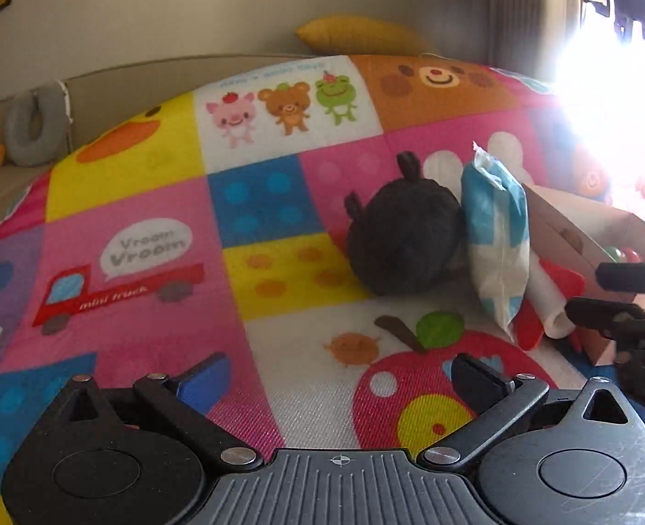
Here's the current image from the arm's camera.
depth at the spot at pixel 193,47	940 mm
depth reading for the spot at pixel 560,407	73 mm
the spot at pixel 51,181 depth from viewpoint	299 mm
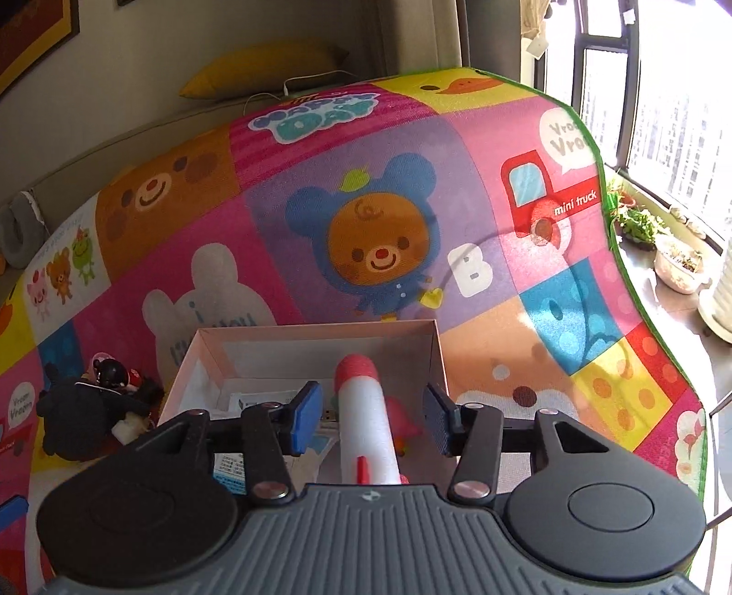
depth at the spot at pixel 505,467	217 mm
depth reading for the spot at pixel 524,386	274 mm
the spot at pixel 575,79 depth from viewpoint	1925 mm
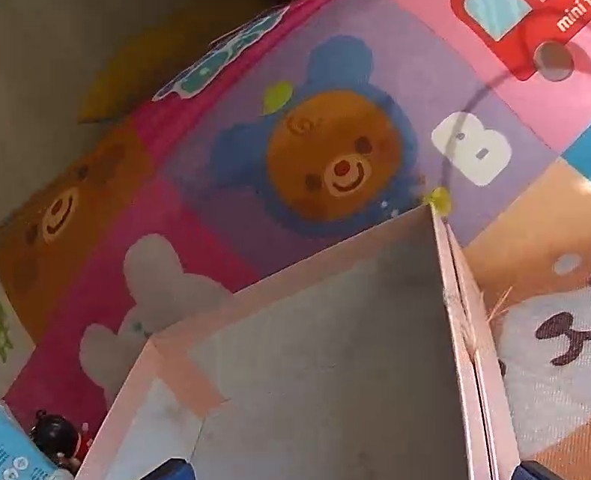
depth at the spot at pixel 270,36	395 mm
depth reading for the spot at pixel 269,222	368 mm
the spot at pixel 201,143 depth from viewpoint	386 mm
